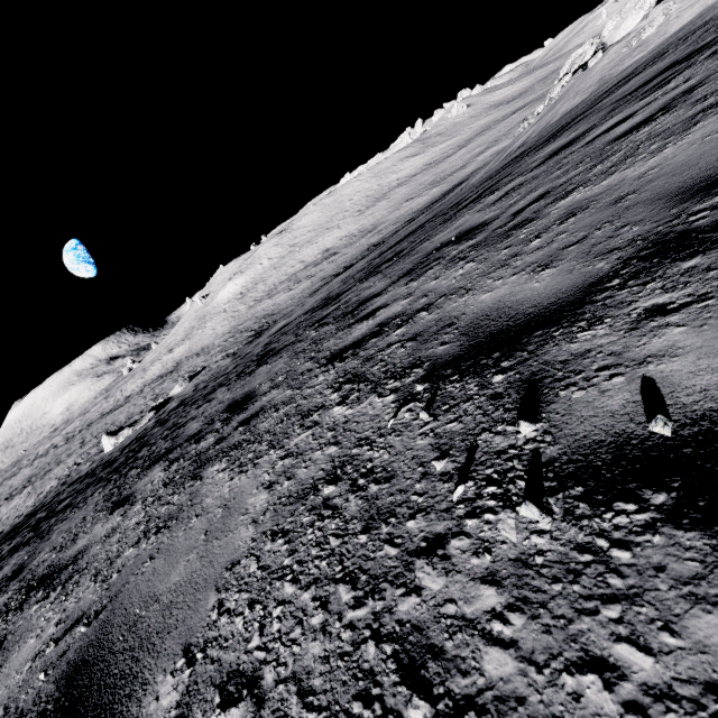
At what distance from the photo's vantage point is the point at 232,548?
187 centimetres

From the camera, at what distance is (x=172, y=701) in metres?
1.24

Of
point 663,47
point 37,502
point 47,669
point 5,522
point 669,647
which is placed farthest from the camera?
point 5,522

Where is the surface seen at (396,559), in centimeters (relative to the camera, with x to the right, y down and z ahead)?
(12, 64, 114)

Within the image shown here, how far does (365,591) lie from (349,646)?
15 cm

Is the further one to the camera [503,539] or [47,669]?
[47,669]

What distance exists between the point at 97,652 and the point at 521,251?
12.3 feet

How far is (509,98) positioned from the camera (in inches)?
2785

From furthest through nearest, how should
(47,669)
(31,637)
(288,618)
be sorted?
(31,637), (47,669), (288,618)

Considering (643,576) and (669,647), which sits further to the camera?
(643,576)

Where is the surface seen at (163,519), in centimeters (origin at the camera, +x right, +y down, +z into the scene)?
(-164, 135, 301)

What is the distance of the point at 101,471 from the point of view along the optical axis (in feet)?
38.1

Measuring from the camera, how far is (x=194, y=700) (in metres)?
1.18

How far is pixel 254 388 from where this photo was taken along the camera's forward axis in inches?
224

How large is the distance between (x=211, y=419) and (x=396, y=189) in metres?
58.8

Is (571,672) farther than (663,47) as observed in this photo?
No

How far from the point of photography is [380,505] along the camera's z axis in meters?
1.41

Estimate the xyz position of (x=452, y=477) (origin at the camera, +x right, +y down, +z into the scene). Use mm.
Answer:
(336, 425, 1289)

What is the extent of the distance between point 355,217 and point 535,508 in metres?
62.3

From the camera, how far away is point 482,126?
59.9 metres

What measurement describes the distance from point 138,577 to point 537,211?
4594mm

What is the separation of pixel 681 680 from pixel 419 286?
3.96 meters

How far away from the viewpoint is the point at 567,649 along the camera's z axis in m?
0.70
